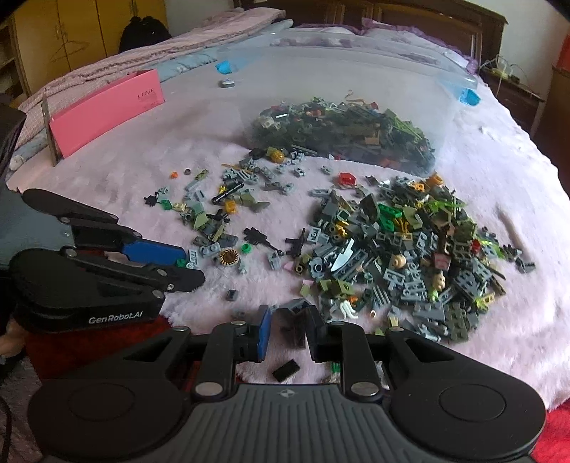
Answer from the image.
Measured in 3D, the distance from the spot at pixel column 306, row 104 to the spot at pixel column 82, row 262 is 260 mm.
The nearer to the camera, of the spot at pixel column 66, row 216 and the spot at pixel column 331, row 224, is the spot at pixel column 66, row 216.
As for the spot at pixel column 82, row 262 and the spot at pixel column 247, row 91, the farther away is the spot at pixel column 247, row 91.
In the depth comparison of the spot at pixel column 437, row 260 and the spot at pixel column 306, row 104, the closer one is the spot at pixel column 437, row 260.
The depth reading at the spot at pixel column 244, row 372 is 153 mm.
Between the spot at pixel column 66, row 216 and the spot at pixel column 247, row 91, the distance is 235 mm.
